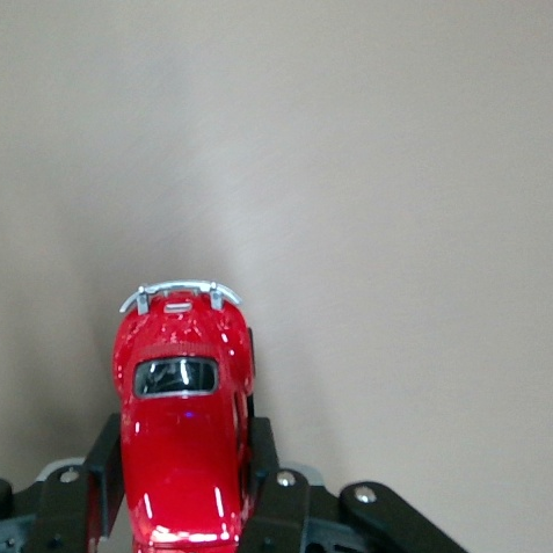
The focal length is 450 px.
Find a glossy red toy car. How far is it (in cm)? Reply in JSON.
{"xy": [184, 371], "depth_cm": 13.0}
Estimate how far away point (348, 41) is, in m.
0.22
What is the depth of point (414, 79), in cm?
22.2
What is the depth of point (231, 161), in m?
0.22
